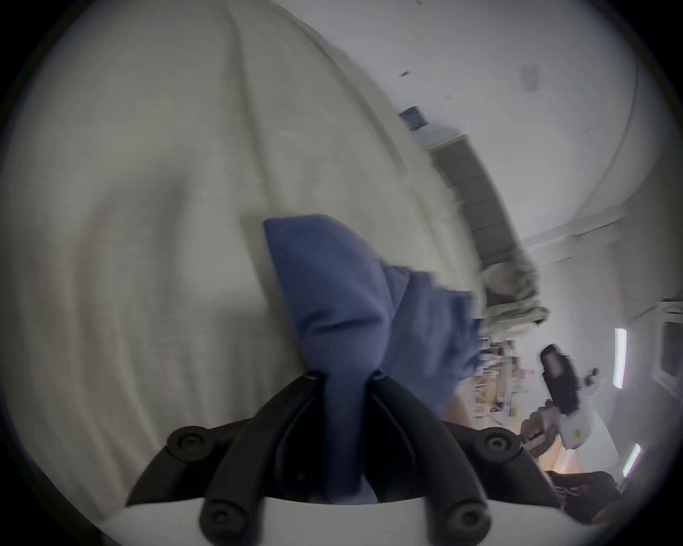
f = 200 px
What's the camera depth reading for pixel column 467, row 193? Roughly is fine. The distance from the camera to pixel column 467, row 193 is 0.96 meters.
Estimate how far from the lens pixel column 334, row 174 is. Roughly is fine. The camera is separated from pixel column 334, row 174 by 0.16 meters.
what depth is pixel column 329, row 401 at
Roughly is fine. The distance from the camera to pixel column 329, row 401 is 0.08 meters.
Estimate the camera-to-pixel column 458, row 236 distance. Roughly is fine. Measured from the camera, pixel column 458, row 236 is 0.65 meters away.
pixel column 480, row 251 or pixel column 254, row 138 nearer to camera Pixel column 480, row 251 and pixel column 254, row 138 differ in depth, and the closer of them is pixel column 254, row 138.
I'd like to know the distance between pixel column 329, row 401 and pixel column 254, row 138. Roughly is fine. The estimated distance from pixel column 254, row 138 to pixel column 329, row 401 is 0.15 meters.
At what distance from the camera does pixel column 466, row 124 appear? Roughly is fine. The range from the camera to pixel column 466, row 124 is 0.95 meters.
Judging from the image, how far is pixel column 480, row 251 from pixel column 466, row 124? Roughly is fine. In the real scene, pixel column 480, row 251 and pixel column 466, row 124 are separated by 0.89 meters, point to point.
